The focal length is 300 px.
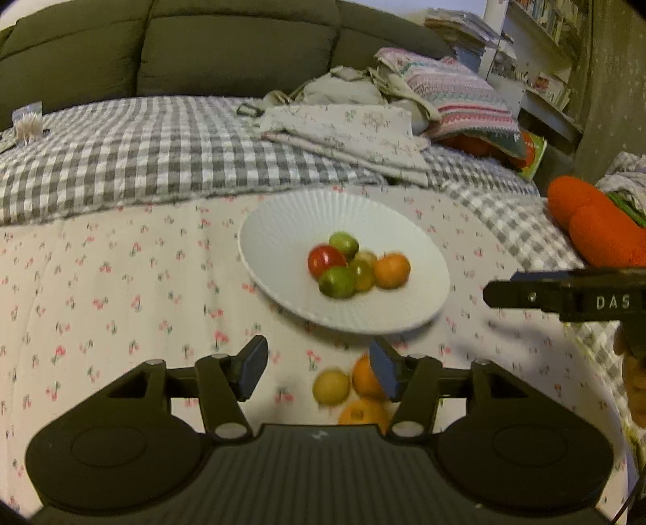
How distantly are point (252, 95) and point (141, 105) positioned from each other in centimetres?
31.8

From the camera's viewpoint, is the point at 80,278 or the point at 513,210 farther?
the point at 513,210

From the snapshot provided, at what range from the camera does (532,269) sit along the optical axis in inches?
14.15

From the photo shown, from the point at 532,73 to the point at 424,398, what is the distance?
2376mm

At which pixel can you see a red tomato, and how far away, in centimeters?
(325, 261), 28.3 centimeters

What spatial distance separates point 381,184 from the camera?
464 mm

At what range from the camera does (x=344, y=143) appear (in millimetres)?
462

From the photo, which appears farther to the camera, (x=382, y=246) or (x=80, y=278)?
(x=382, y=246)

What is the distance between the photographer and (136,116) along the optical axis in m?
0.48

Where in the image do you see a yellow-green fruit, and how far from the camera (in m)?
(331, 386), 0.200 m

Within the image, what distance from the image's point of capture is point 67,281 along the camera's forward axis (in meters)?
0.23

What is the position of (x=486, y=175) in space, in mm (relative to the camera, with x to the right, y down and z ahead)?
(398, -227, 608)

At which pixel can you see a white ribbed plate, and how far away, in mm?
[282, 226], 320 mm

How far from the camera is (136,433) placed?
5.1cm

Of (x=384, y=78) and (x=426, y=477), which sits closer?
(x=426, y=477)

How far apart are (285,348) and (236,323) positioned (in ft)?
0.15

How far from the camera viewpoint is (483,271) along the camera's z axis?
0.36 meters

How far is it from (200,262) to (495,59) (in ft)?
5.69

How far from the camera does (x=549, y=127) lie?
1220 mm

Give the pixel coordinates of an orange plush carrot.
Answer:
(597, 230)

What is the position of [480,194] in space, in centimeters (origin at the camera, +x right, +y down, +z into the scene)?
(28.2, -13.3, 45.9)
